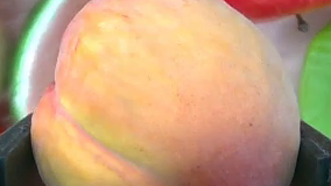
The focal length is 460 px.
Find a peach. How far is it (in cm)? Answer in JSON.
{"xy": [164, 115], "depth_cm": 9.8}
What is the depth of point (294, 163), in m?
0.117
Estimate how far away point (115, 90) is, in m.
0.100
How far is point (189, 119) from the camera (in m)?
0.098
